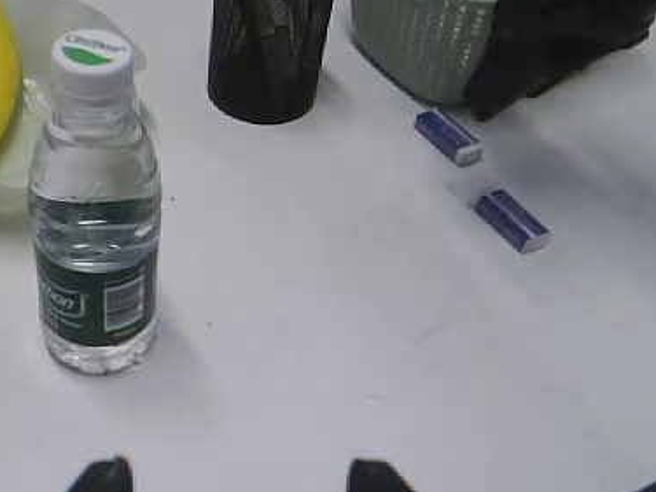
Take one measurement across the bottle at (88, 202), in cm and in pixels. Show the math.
Real size: about 5.4 cm
Opposite edges: (30, 202), (160, 202)
Apparent size = 160 - 30 = 130 px
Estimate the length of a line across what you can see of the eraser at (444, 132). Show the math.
Real size: about 5.0 cm
Opposite edges: (422, 113), (476, 160)
Apparent size = sqrt((476 - 422)^2 + (160 - 113)^2) = 72 px
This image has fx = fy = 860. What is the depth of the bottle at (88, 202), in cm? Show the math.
Depth = focal length * real size / apparent size = 860 * 5.4 / 130 = 35.7 cm
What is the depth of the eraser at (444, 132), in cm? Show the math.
Depth = focal length * real size / apparent size = 860 * 5.0 / 72 = 59.7 cm
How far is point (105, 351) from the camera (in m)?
0.41
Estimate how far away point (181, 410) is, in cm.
42.3
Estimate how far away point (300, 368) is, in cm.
44.6
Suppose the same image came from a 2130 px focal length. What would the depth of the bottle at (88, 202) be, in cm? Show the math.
Depth = focal length * real size / apparent size = 2130 * 5.4 / 130 = 88.5 cm
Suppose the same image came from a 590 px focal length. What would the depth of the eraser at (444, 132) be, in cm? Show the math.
Depth = focal length * real size / apparent size = 590 * 5.0 / 72 = 41.0 cm
